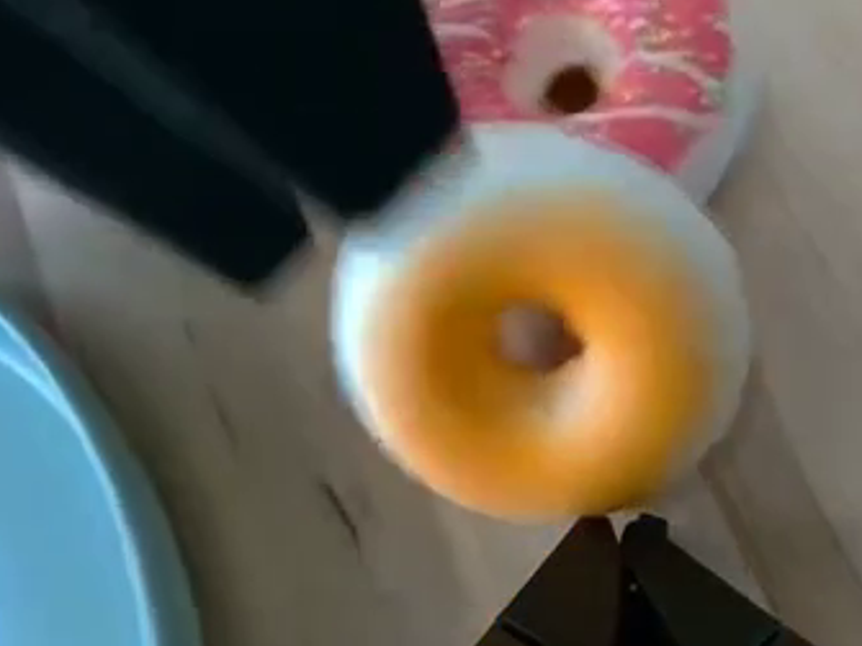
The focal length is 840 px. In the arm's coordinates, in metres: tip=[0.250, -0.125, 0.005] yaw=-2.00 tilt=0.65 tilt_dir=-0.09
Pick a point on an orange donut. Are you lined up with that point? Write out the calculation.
Orange donut: at (539, 441)
Spot straight below the gripper: (632, 568)
Offset right in the image ≈ -0.007 m
Offset up in the image ≈ 0.013 m
Image right, in the arm's axes = (cos(yaw), sin(yaw)) = (cos(-2.00), sin(-2.00)) = (-0.416, -0.909)
Image up, in the arm's axes = (-sin(yaw), cos(yaw)) = (0.909, -0.416)
Move = offset right × image right + offset up × image up = -0.007 × (-0.416, -0.909) + 0.013 × (0.909, -0.416) = (0.015, 0.001) m
Goal = tip + move = (0.250, -0.125) + (0.015, 0.001) = (0.265, -0.124) m
Length of the move = √(0.015² + 0.001²) = 0.015 m
Lined up (within 0.02 m)? 0.015 < 0.02, so yes
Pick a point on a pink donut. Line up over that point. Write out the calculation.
Pink donut: at (580, 29)
Spot straight below the gripper: (632, 568)
Offset right in the image ≈ -0.003 m
Offset up in the image ≈ 0.073 m
Image right, in the arm's axes = (cos(yaw), sin(yaw)) = (cos(-2.00), sin(-2.00)) = (-0.416, -0.909)
Image up, in the arm's axes = (-sin(yaw), cos(yaw)) = (0.909, -0.416)
Move = offset right × image right + offset up × image up = -0.003 × (-0.416, -0.909) + 0.073 × (0.909, -0.416) = (0.068, -0.028) m
Goal = tip + move = (0.250, -0.125) + (0.068, -0.028) = (0.318, -0.153) m
Length of the move = √(0.068² + (-0.028)²) = 0.074 m
Lined up to begin with (within 0.02 m)? 0.074 ≥ 0.02, so no
